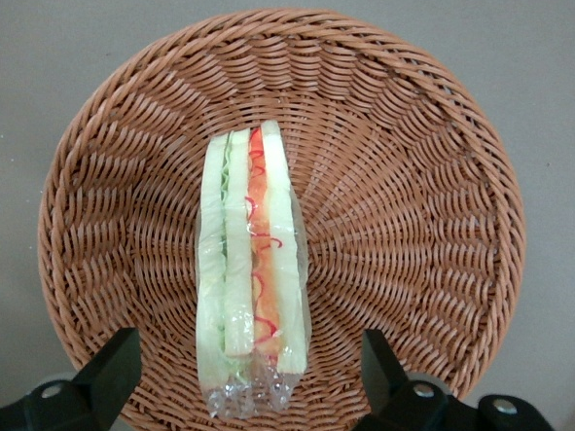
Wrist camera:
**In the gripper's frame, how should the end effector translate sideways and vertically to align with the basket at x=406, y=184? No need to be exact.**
right 10 cm and up 6 cm

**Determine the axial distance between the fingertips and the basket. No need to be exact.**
around 11 cm

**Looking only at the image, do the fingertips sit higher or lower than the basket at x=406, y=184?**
lower

